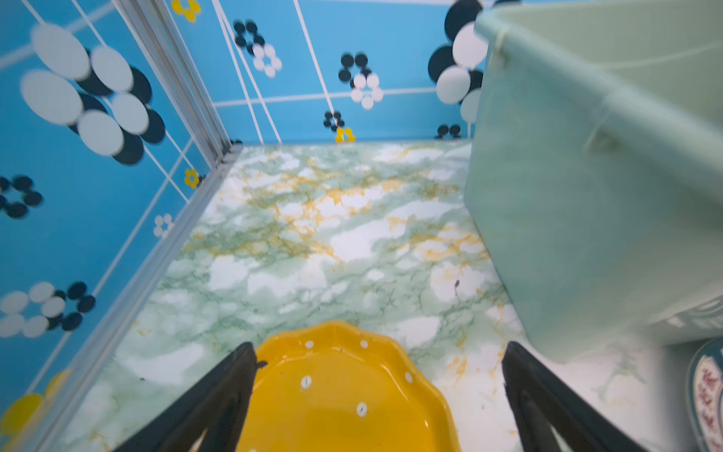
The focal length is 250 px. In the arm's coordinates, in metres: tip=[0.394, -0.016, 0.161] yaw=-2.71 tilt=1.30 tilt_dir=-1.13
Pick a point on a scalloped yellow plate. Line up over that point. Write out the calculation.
Scalloped yellow plate: at (342, 394)
Where the gripper would land: (380, 429)
Offset right in the image ≈ -0.029 m
Offset up in the image ≈ 0.020 m
Image right, in the arm's axes = (cos(yaw), sin(yaw)) = (cos(-2.71), sin(-2.71)) = (-0.908, -0.418)
Image up, in the arm's axes = (-sin(yaw), cos(yaw)) = (0.418, -0.908)
Move = offset right × image right + offset up × image up = -0.029 × (-0.908, -0.418) + 0.020 × (0.418, -0.908) = (0.035, -0.006) m
Goal = tip + move = (0.394, -0.016) + (0.035, -0.006) = (0.429, -0.022) m
Distance to move = √(0.035² + (-0.006)²) = 0.036 m
Lined up already (within 0.02 m)? 0.036 ≥ 0.02, so no
